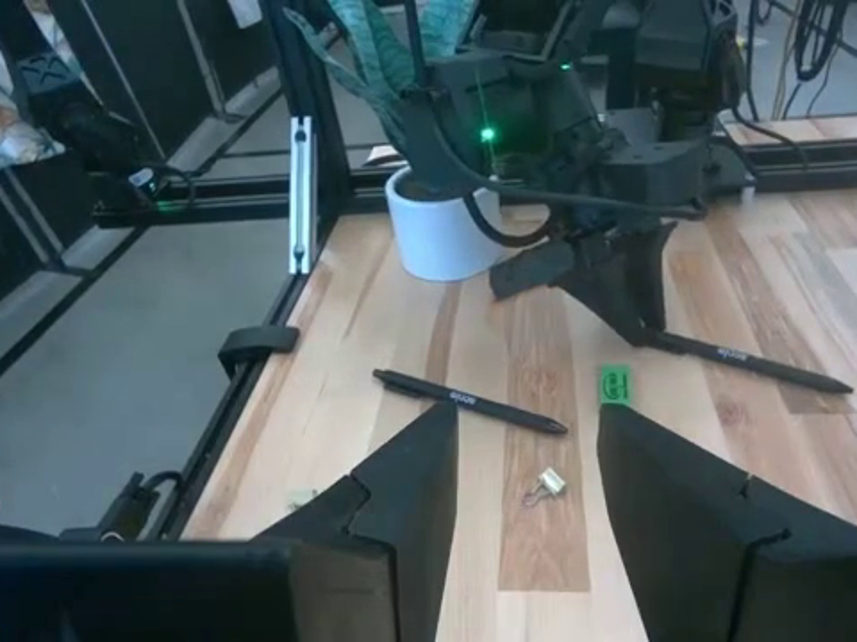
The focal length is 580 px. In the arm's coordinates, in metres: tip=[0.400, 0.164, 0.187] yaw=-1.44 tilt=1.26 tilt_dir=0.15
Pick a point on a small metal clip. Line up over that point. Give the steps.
Small metal clip: at (547, 482)
Where the gripper would land: below the image
Gap right in the image ≈ 0.015 m
Gap up in the image ≈ 0.133 m
Image right, in the arm's axes = (cos(yaw), sin(yaw)) = (cos(-1.44), sin(-1.44)) = (0.130, -0.991)
Image up, in the arm's axes = (-sin(yaw), cos(yaw)) = (0.991, 0.130)
Move = gap right * image right + gap up * image up = 0.015 * (0.130, -0.991) + 0.133 * (0.991, 0.130) = (0.134, 0.002) m
Goal = tip + move = (0.400, 0.164) + (0.134, 0.002) = (0.534, 0.166) m
Length of the move = sqrt(0.134^2 + 0.002^2) = 0.134 m
Lined up before moving (within 0.02 m)? 0.134 >= 0.02, so no
